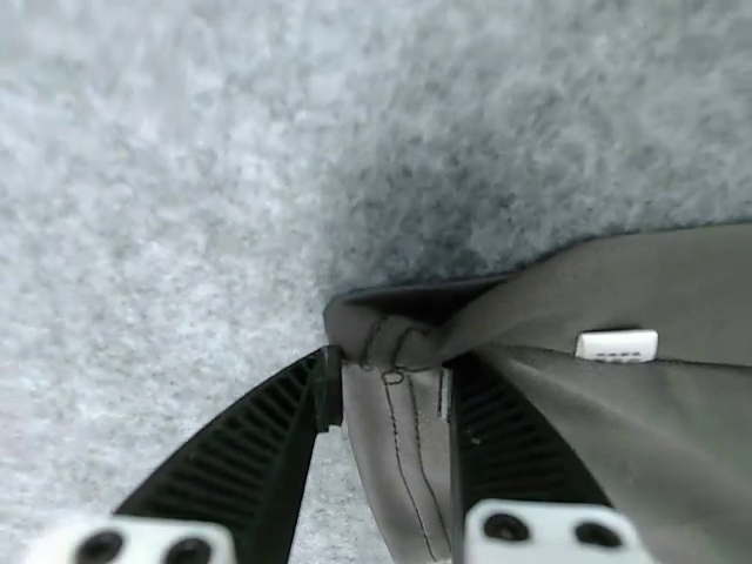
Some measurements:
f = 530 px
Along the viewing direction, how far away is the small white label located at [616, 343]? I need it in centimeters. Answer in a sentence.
Seen from the camera, the small white label located at [616, 343] lies at a depth of 11.9 centimeters.
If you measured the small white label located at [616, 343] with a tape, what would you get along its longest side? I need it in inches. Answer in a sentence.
Along its longest axis, the small white label located at [616, 343] measures 0.7 inches.
